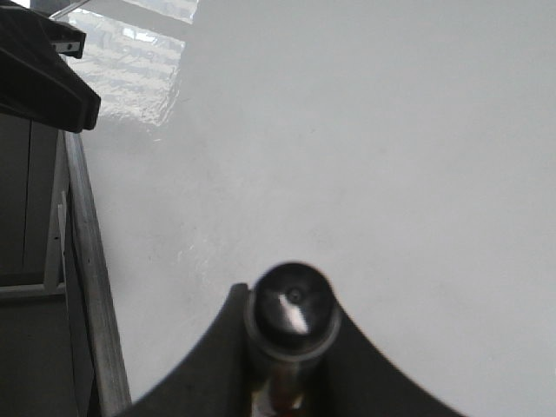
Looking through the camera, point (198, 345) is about 0.082 metres away.
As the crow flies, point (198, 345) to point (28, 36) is 0.197 metres.
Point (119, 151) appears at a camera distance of 0.436 metres.
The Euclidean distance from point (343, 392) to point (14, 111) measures 0.218 metres.
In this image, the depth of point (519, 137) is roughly 0.284 metres.
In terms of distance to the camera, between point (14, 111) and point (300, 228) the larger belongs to point (300, 228).
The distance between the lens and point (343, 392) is 0.065 metres.
